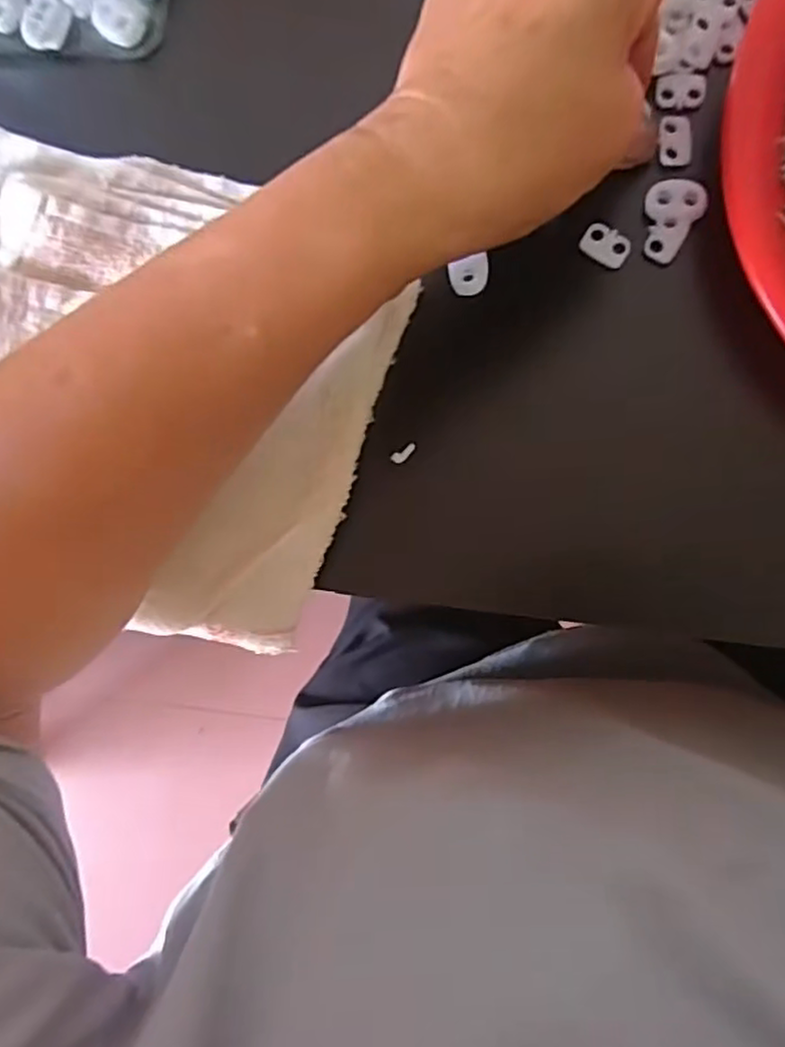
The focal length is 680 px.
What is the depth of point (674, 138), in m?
0.261
